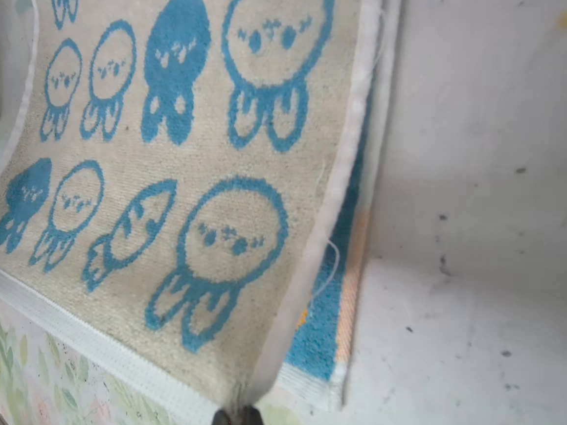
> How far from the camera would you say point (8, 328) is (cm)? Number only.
40.5
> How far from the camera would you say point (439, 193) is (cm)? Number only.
11.7
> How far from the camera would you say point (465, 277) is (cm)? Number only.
11.5
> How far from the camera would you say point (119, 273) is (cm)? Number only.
15.3
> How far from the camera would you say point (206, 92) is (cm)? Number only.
14.8
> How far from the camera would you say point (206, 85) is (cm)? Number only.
14.8
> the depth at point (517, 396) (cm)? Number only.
11.0
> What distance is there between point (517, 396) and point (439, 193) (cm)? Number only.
6.4
